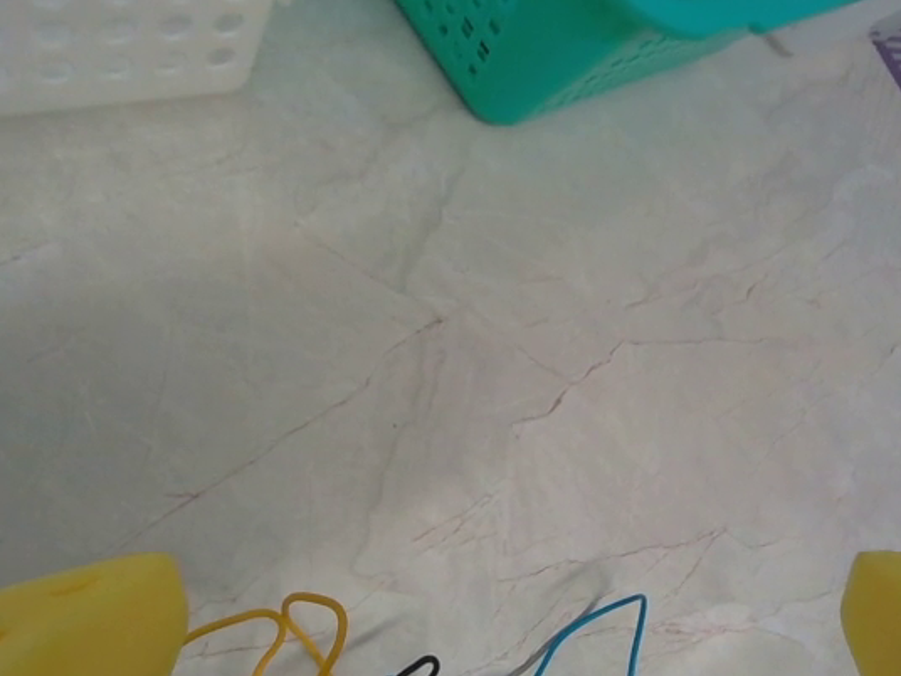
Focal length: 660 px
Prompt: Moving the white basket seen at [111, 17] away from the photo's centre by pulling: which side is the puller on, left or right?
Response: Left

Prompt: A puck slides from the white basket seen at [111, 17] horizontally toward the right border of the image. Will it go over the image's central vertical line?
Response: Yes

